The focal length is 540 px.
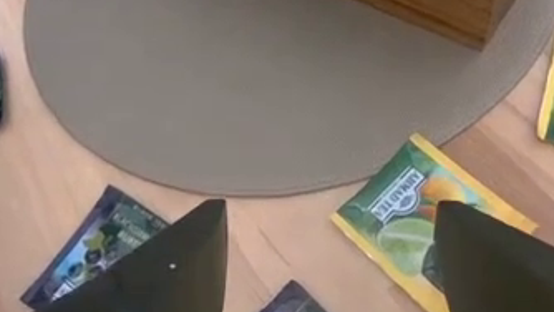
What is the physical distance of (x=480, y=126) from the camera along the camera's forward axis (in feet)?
0.935

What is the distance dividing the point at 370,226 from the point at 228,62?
13.7 cm

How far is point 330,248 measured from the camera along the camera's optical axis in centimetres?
27.4

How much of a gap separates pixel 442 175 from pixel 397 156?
2.5 centimetres

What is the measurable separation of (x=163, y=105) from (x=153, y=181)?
1.98 inches

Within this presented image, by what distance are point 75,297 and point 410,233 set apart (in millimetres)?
219

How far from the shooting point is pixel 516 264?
0.251ft

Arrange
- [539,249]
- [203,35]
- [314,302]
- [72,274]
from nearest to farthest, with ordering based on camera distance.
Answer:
[539,249]
[314,302]
[72,274]
[203,35]

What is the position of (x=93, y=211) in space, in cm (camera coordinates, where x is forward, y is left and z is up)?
(30.8, 10.3, -3.1)

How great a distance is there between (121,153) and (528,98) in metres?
0.232

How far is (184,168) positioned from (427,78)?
0.147m

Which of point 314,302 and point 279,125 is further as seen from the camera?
point 279,125

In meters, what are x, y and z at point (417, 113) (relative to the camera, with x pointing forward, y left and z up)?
(0.295, -0.077, 0.024)

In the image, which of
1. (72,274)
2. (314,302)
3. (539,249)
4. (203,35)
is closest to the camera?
(539,249)

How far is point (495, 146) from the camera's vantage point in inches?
10.98

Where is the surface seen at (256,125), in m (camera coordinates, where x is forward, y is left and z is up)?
(0.312, 0.012, 0.018)

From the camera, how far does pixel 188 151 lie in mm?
313

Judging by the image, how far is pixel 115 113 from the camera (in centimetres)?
33.5

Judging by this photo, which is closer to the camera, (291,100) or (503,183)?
(503,183)

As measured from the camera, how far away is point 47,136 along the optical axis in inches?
13.33

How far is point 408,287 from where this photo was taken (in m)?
0.256

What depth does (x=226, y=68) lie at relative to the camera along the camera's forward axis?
0.333 meters

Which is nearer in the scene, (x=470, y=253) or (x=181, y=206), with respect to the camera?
(x=470, y=253)
